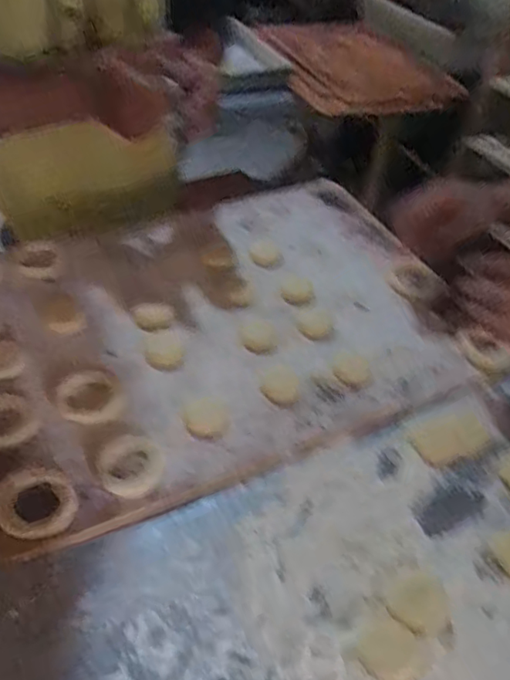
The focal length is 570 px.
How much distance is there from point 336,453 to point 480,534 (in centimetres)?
14.6

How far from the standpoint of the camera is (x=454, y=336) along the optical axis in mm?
697

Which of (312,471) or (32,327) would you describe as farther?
(32,327)

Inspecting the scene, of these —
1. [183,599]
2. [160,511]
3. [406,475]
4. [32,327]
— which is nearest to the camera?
[183,599]

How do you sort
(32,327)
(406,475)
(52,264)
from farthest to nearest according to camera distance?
(52,264)
(32,327)
(406,475)

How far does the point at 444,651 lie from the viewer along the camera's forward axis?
1.396 feet

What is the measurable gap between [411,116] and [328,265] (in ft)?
5.201

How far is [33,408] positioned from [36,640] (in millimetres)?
220

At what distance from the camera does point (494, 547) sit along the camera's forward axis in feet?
1.644

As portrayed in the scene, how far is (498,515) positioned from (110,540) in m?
0.354

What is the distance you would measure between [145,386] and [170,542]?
17.5 centimetres

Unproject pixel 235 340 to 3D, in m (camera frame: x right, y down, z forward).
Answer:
(-0.022, 0.000, 0.656)

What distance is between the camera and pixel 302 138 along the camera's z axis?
7.432 ft

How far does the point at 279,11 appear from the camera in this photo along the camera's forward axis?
2136 millimetres

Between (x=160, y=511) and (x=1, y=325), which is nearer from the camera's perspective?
(x=160, y=511)

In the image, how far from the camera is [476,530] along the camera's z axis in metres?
0.512

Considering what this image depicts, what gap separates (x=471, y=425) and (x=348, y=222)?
400 mm

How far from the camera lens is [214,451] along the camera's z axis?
21.59 inches

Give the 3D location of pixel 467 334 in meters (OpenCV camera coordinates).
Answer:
(0.258, -0.006, 0.702)

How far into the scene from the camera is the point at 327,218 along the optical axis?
88.9cm

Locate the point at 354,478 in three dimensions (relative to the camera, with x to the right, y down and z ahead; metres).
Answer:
(0.095, 0.132, 0.542)

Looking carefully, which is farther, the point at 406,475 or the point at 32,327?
the point at 32,327

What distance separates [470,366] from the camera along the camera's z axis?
668 millimetres
